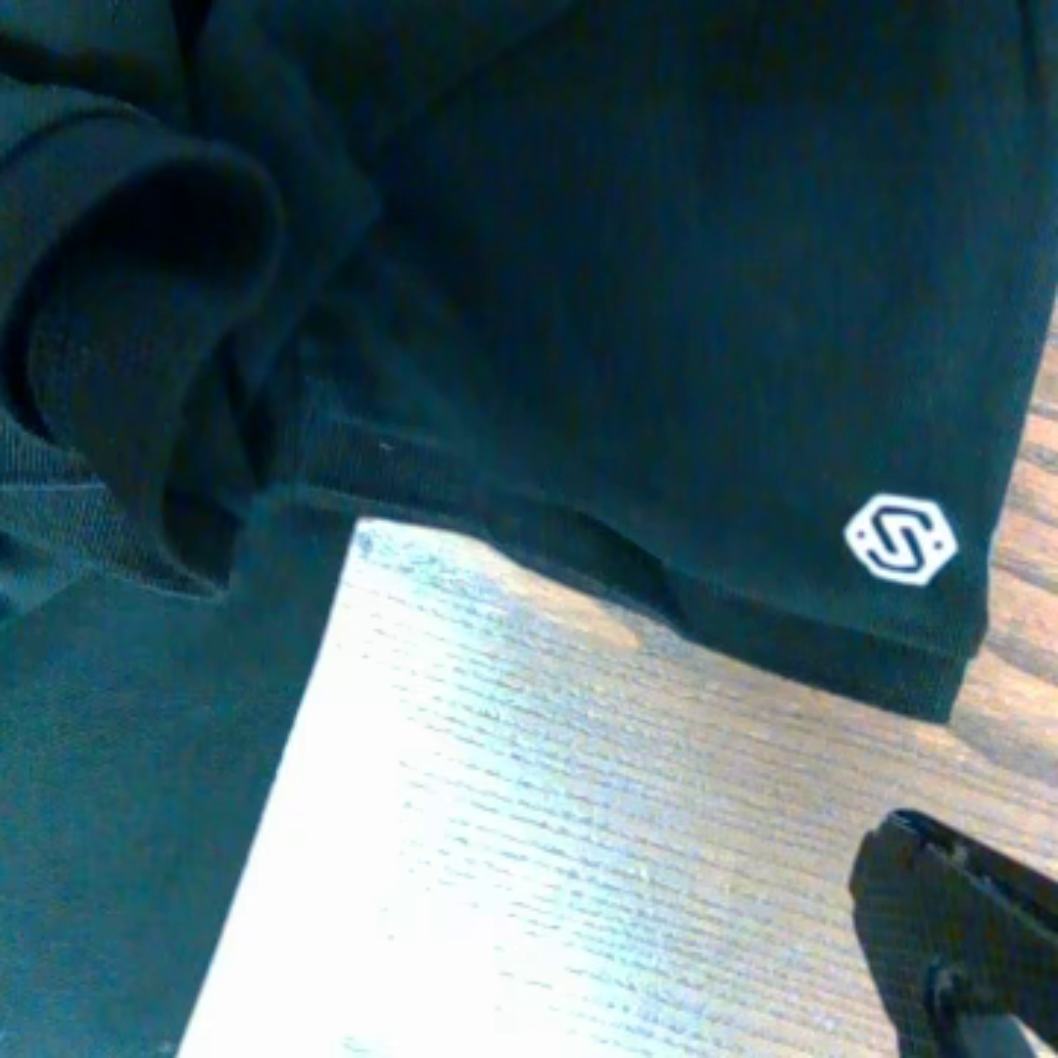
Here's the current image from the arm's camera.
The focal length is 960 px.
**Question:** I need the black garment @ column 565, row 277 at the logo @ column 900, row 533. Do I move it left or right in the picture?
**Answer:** right

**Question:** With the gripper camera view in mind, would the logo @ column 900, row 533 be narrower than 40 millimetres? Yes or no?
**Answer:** Yes.

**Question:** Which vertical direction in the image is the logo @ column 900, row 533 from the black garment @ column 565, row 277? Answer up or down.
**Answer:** down

